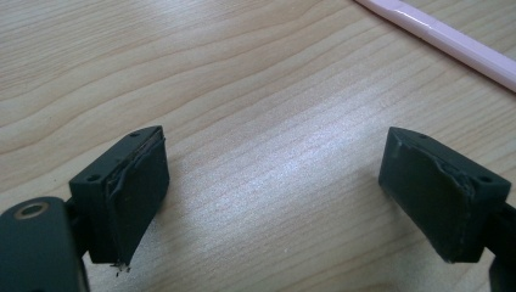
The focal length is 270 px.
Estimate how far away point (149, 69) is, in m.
0.12
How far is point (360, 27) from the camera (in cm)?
13.8
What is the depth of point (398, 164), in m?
0.09
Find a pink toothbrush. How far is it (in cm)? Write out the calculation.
Pixel: (450, 40)
Endpoints: (435, 45), (447, 25)
Span in pixels = sqrt((447 - 435)^2 + (45 - 25)^2) = 23 px
Physical span: about 1.2 cm
Depth = focal length * physical span / span in pixels = 270 * 1.2 / 23 = 14.1 cm
